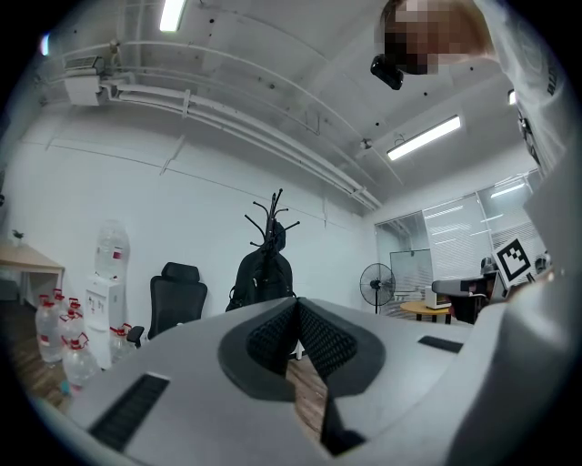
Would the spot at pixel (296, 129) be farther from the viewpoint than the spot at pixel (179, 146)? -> Yes
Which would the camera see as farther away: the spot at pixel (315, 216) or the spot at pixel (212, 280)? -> The spot at pixel (315, 216)
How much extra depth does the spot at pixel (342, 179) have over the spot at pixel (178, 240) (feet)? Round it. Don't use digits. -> Four feet
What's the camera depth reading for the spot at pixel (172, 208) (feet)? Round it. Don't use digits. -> Four feet
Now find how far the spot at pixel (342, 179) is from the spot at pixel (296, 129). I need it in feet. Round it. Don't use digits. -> Four feet
